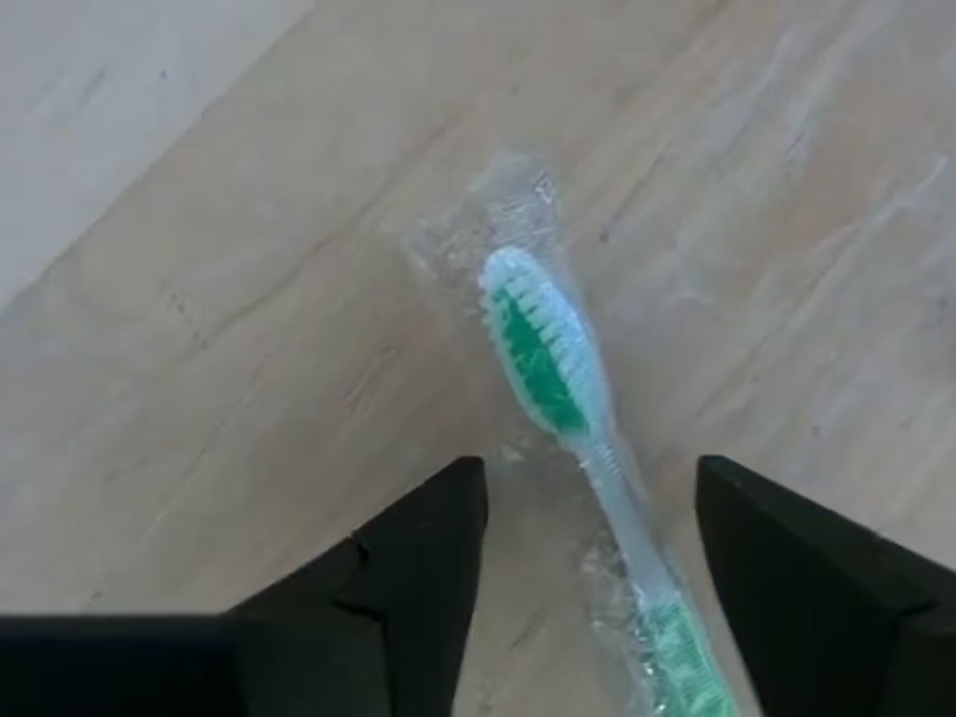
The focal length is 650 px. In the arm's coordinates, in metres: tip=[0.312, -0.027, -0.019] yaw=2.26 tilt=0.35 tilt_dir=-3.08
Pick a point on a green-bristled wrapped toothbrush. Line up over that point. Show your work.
Green-bristled wrapped toothbrush: pixel (550, 369)
Going straight down, the gripper lands at: (584, 477)
Gap right in the picture ≈ -0.010 m
Gap up in the picture ≈ 0.020 m
Picture right, in the arm's axes = (cos(yaw), sin(yaw)) = (cos(2.26), sin(2.26)) = (-0.636, 0.772)
Picture up, in the arm's axes = (-sin(yaw), cos(yaw)) = (-0.772, -0.636)
Move = gap right · picture right + gap up · picture up = -0.010 · (-0.636, 0.772) + 0.020 · (-0.772, -0.636) = (-0.009, -0.020) m
New position = tip + move = (0.312, -0.027) + (-0.009, -0.020) = (0.303, -0.047) m
Distance to move = √((-0.009)² + (-0.020)²) = 0.022 m
Lined up to begin with (within 0.02 m)? 0.022 ≥ 0.02, so no
